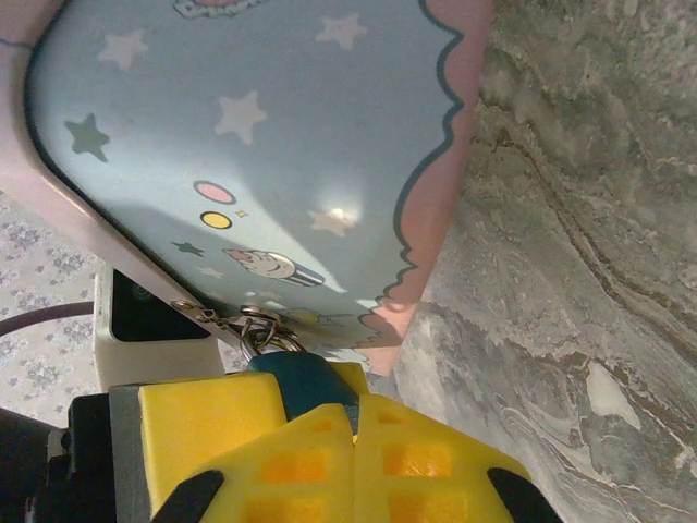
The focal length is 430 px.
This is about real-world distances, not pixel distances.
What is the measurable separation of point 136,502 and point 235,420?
35 mm

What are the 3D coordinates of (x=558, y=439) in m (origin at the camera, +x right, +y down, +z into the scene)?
(0.080, 0.069, 0.163)

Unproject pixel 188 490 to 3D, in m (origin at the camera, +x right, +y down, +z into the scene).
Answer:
(-0.023, 0.033, 0.060)

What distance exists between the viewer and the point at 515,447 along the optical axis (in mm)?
210

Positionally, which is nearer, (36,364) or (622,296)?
(622,296)

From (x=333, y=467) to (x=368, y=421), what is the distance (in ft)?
0.05

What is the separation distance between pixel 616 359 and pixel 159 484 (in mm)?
121

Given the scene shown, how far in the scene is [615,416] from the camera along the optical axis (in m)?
0.12

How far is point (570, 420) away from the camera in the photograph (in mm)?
151

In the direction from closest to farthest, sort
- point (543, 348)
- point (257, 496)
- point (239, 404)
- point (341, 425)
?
point (257, 496) → point (341, 425) → point (239, 404) → point (543, 348)

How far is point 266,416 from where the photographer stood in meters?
0.10

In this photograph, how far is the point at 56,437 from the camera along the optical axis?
5.93 inches

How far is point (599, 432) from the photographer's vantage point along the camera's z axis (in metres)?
0.13

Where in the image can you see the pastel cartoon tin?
(273, 143)

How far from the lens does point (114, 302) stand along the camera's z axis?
0.17 meters

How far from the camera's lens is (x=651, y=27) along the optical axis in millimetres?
83

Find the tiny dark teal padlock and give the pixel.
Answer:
(300, 376)

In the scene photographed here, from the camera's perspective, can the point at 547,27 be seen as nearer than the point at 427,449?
No

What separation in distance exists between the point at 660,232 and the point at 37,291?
2.701ft
